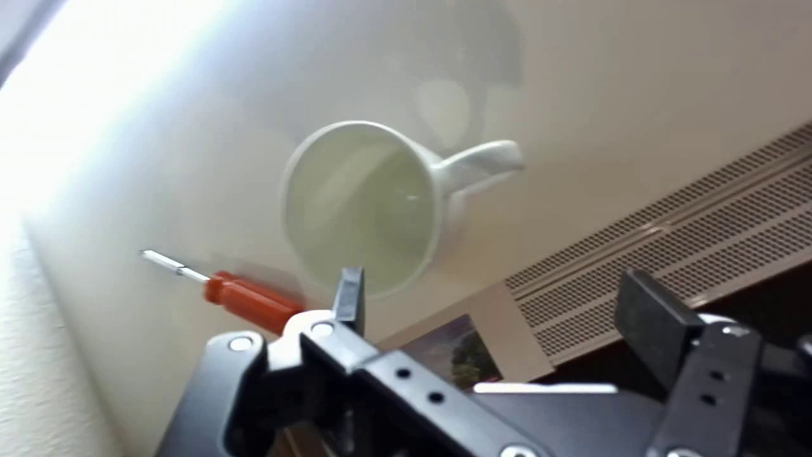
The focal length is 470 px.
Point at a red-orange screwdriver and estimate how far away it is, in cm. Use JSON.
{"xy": [252, 302], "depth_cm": 35.6}
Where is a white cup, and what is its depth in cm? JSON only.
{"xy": [373, 189], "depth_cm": 32.0}
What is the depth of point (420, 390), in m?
0.087
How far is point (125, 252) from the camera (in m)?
0.453
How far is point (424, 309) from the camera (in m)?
0.345
